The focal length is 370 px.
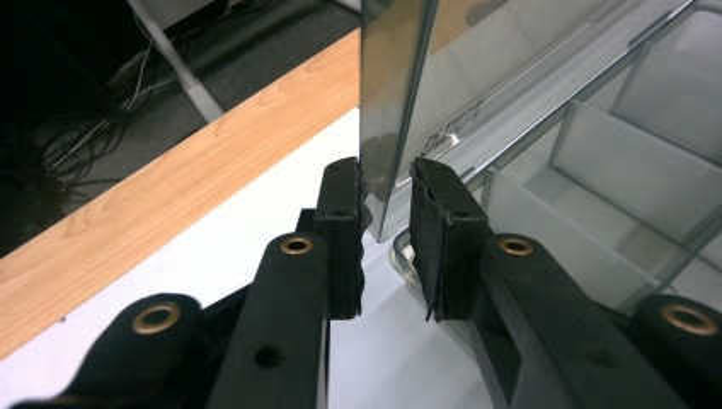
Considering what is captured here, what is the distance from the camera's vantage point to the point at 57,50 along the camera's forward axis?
1.039 m

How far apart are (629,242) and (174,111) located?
1540 millimetres

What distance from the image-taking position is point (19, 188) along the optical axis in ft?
3.513

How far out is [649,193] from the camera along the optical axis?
0.146m

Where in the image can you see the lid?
(395, 94)

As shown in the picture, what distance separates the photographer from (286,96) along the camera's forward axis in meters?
0.288

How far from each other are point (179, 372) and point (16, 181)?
1.444m

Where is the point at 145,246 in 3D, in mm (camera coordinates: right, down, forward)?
(-135, 26, 231)

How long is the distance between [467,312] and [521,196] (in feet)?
0.189

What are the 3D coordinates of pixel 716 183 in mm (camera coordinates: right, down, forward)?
(120, -7, 123)

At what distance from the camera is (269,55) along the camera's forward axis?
149.5cm

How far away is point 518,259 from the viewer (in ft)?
0.230

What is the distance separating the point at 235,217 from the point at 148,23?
1322 mm

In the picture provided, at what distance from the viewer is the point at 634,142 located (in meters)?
0.140

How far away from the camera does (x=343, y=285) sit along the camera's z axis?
85 mm

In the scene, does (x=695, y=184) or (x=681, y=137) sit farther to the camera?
(x=681, y=137)

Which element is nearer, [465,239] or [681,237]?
[465,239]

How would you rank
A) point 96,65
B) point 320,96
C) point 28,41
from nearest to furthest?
point 320,96
point 28,41
point 96,65
